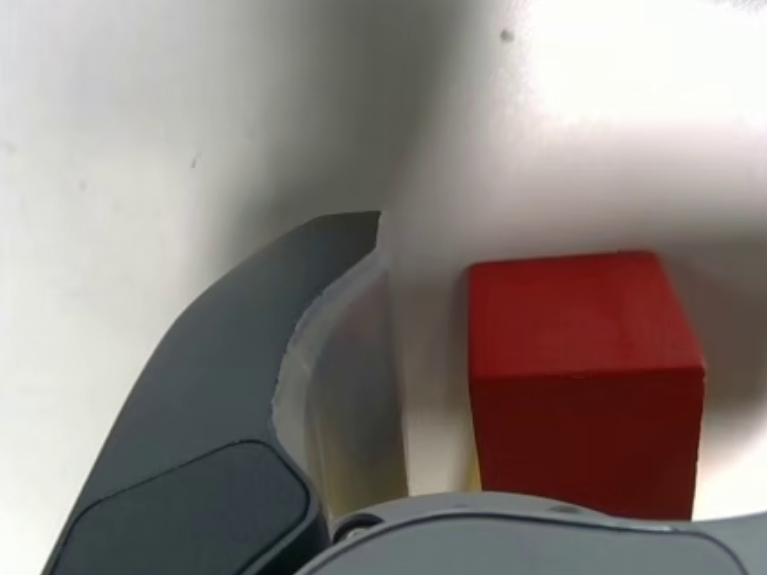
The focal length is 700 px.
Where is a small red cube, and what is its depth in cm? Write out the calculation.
Location: (584, 379)
Opposite edges: (470, 385), (703, 385)
Size in pixels = 703 - 470 = 233 px
Actual size ≈ 3.9 cm
Distance = focal length × actual size / size in pixels = 700 × 3.9 / 233 = 11.7 cm
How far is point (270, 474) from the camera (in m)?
0.071
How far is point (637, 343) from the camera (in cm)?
12.1
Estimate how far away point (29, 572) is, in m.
0.232
